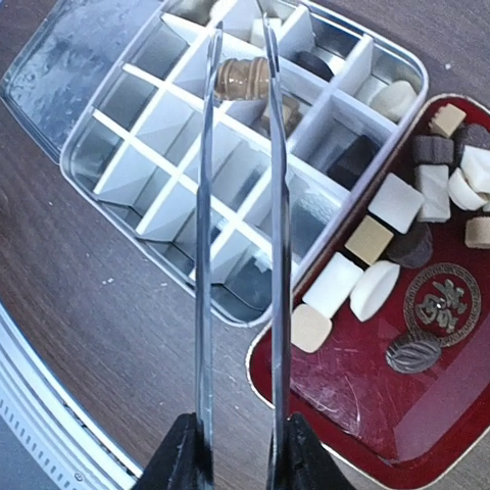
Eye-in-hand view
A card covers exactly one half of the image, left or right. Which half must it be if the part of the white divided box seen at (130,157) is showing?
Right.

Between saying the red tray seen at (401,428) is on the photo's right and saying it is on the photo's left, which is accurate, the first or the second?
The first.

